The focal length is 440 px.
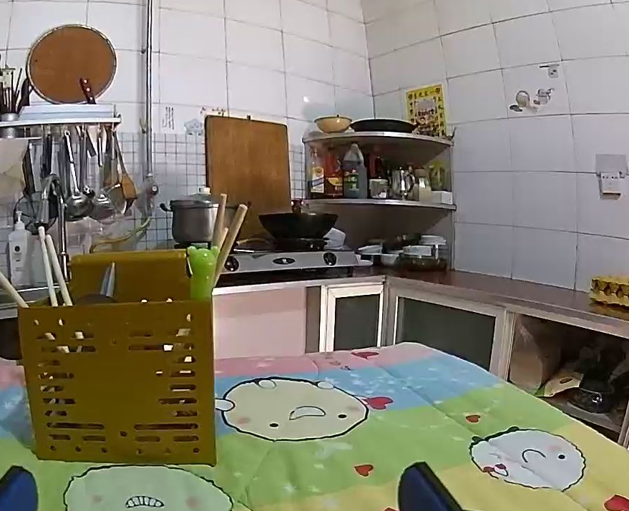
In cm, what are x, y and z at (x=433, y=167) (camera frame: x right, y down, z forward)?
(61.7, -46.2, 218.5)

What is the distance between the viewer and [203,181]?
188.0 centimetres

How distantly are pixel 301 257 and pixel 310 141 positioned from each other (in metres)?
0.85

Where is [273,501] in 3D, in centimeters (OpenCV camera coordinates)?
(-2.2, 16.1, 25.8)

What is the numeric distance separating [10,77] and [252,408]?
1646 millimetres

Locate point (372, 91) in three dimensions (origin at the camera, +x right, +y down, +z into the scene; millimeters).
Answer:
(383, -993, 2534)

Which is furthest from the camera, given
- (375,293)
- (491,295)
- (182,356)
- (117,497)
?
(375,293)

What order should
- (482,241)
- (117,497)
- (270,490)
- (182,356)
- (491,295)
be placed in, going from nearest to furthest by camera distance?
(117,497) → (270,490) → (182,356) → (491,295) → (482,241)

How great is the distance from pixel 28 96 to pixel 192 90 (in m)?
0.71

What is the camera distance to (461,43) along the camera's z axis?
2013mm

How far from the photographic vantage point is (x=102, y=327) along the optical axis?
290 millimetres

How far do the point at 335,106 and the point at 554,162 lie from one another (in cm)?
119.2

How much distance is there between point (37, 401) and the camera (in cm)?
27.8

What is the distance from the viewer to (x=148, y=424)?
0.983ft

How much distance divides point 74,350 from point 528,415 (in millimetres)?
404

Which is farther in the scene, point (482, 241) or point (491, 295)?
point (482, 241)

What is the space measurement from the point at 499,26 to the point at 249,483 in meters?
2.26

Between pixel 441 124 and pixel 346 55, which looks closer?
pixel 441 124

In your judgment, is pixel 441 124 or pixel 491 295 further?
pixel 441 124

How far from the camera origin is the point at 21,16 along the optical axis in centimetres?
133.8

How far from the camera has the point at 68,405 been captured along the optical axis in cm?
28.4

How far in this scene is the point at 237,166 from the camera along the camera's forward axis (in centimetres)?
196.3

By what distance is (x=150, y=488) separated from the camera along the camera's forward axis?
256 mm
